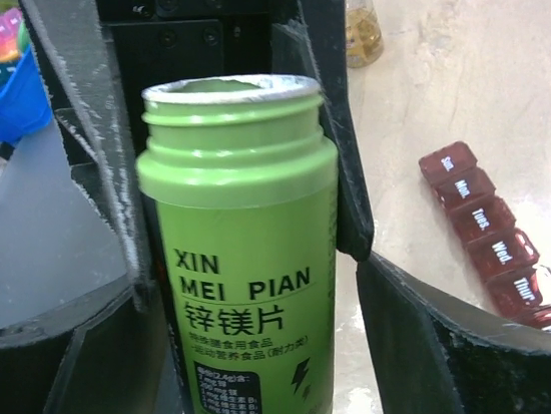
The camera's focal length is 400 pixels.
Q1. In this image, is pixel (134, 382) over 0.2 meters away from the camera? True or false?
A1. False

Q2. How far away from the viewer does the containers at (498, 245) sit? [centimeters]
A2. ~27.2 centimeters

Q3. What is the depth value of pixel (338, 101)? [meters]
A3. ~0.112 meters

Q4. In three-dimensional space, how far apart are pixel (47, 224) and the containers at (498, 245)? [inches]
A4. ~22.0 inches

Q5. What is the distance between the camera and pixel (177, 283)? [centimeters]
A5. ~9.1 centimeters

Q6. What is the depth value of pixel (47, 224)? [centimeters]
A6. ~55.6 centimeters

